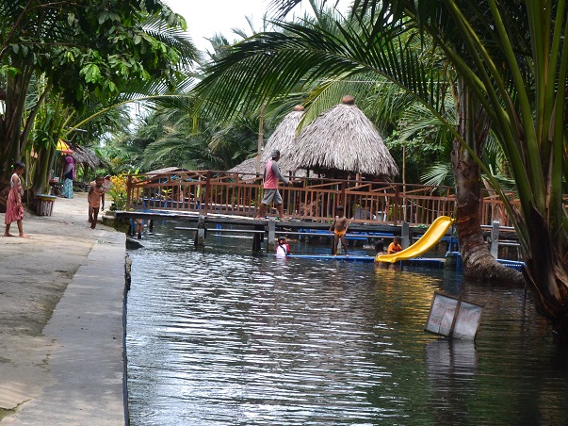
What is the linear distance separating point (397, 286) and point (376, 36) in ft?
17.5

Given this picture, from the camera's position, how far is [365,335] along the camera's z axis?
834cm

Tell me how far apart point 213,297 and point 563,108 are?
4760mm

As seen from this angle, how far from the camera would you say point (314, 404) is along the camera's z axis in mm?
5377

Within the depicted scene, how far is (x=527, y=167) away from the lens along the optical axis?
7520 mm

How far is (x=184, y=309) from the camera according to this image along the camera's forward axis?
9351 mm

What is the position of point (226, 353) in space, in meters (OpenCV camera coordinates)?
(-0.42, 1.02, 6.93)

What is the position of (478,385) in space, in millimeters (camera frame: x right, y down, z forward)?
(1307, 1152, 6316)

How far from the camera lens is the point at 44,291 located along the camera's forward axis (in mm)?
7525

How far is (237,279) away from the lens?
515 inches

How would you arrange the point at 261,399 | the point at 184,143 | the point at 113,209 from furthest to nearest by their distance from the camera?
the point at 184,143, the point at 113,209, the point at 261,399

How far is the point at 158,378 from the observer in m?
5.86

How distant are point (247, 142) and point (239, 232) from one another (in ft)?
60.4

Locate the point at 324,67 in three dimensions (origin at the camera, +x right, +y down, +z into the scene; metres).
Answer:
(0.43, -1.53, 9.90)

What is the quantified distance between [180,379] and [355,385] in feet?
3.65

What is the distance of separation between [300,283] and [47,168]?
50.6ft

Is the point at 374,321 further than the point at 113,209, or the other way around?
the point at 113,209

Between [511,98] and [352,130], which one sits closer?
[511,98]

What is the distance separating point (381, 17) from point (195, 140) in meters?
32.2

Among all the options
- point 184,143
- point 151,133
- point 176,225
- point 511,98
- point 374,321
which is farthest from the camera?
point 151,133

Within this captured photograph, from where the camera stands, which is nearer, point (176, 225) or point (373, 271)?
point (373, 271)

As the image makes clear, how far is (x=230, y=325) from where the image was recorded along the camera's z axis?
27.6 feet

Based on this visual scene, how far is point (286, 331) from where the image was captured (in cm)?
828
